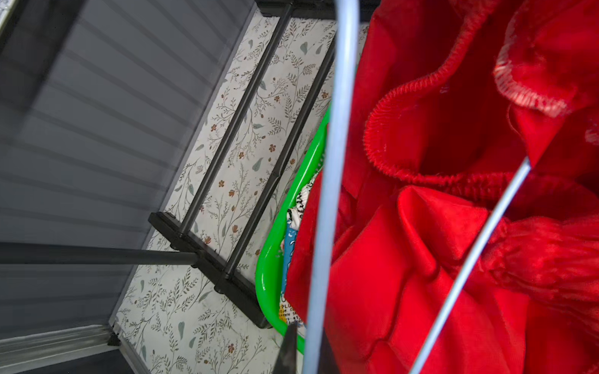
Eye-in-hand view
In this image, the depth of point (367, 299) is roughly 164 mm.
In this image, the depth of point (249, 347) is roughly 436 mm.
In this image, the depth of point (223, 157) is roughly 574 mm.
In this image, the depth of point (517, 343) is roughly 139 mm.
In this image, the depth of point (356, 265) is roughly 168 mm.
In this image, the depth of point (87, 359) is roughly 588 mm.
